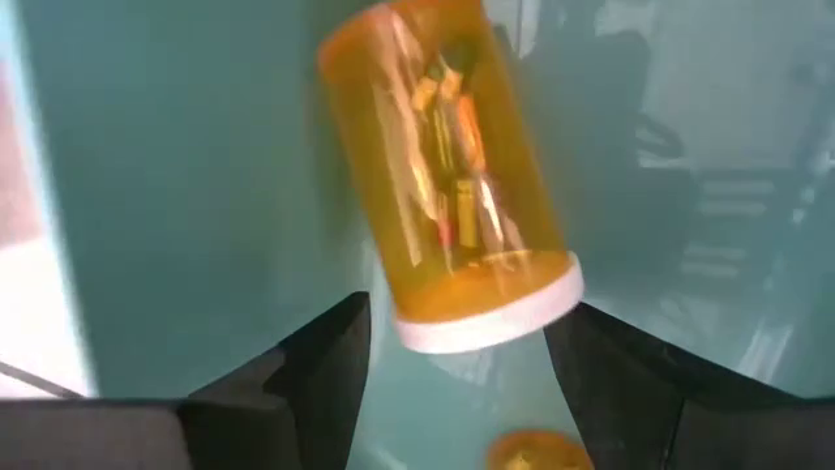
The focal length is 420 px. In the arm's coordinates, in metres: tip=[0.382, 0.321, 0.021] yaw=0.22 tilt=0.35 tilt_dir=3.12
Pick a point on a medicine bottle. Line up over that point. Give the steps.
Medicine bottle: at (449, 183)
Going straight down, the gripper lands at: (459, 312)
Offset right in the picture ≈ 0.001 m
Offset up in the picture ≈ 0.036 m
Picture right, in the arm's axes = (cos(yaw), sin(yaw)) = (cos(0.22), sin(0.22)) = (0.976, 0.218)
Picture up, in the arm's axes = (-sin(yaw), cos(yaw)) = (-0.218, 0.976)
Move = offset right × picture right + offset up × picture up = 0.001 × (0.976, 0.218) + 0.036 × (-0.218, 0.976) = (-0.007, 0.035) m
New position = tip + move = (0.382, 0.321) + (-0.007, 0.035) = (0.375, 0.356) m
Length of the move = √((-0.007)² + 0.035²) = 0.036 m
Lined up to begin with (within 0.02 m)? 0.036 ≥ 0.02, so no
